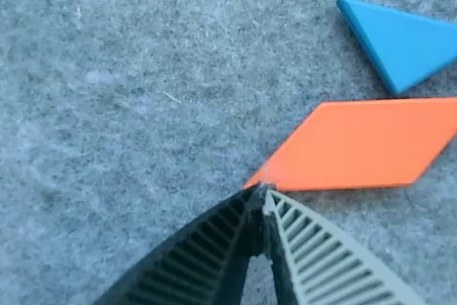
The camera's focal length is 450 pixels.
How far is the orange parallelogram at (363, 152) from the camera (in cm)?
12.8
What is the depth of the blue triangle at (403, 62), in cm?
13.2
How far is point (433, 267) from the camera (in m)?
0.133
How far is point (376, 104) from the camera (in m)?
0.128
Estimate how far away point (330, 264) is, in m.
0.093
